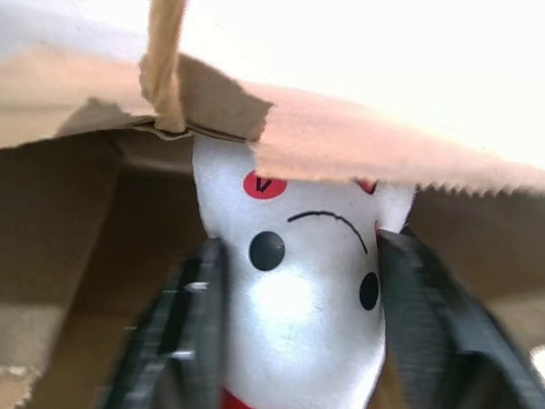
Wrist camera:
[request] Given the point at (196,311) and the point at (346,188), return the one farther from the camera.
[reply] The point at (346,188)
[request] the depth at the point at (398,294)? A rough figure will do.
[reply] 9 cm
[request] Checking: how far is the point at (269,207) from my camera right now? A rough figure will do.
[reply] 9 cm
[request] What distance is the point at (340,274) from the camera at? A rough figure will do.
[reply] 9 cm
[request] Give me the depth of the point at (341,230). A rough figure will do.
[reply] 9 cm
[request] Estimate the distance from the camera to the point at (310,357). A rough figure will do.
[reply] 9 cm
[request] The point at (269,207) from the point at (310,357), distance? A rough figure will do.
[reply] 4 cm
